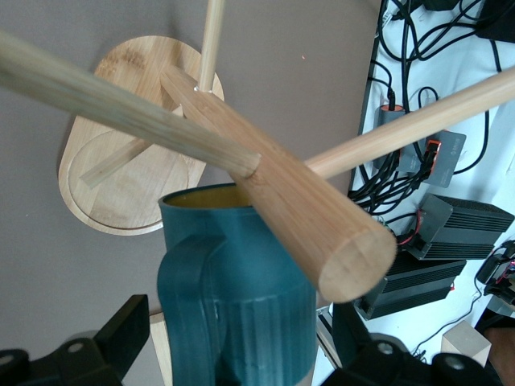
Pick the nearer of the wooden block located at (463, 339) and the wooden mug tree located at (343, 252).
the wooden mug tree

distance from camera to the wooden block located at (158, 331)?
around 17.9 inches

